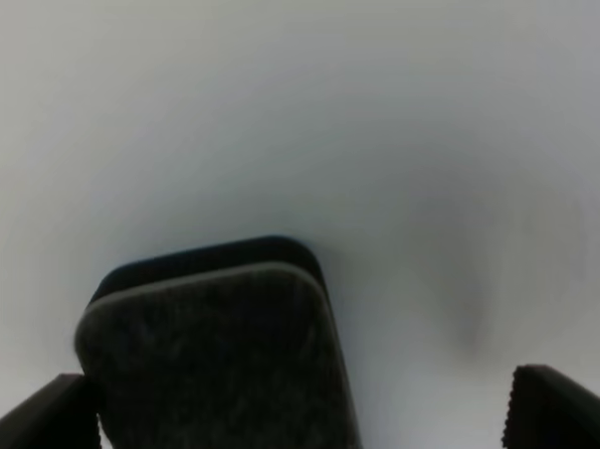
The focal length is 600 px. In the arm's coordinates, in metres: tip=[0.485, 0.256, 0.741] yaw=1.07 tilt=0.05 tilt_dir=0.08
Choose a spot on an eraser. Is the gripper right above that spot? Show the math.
Eraser: pixel (213, 369)
Where the gripper would land: (303, 388)
Error right in the picture ≈ -0.018 m
Error up in the picture ≈ 0.005 m
Picture right, in the arm's axes = (cos(yaw), sin(yaw)) = (cos(1.07), sin(1.07)) = (0.480, 0.877)
Picture up, in the arm's axes = (-sin(yaw), cos(yaw)) = (-0.877, 0.480)
Move = error right × picture right + error up × picture up = -0.018 × (0.480, 0.877) + 0.005 × (-0.877, 0.480) = (-0.013, -0.013) m
Target = tip + move = (0.485, 0.256) + (-0.013, -0.013) = (0.472, 0.243) m
Distance to move = √((-0.013)² + (-0.013)²) = 0.018 m
Lined up (within 0.02 m)? 0.018 < 0.02, so yes
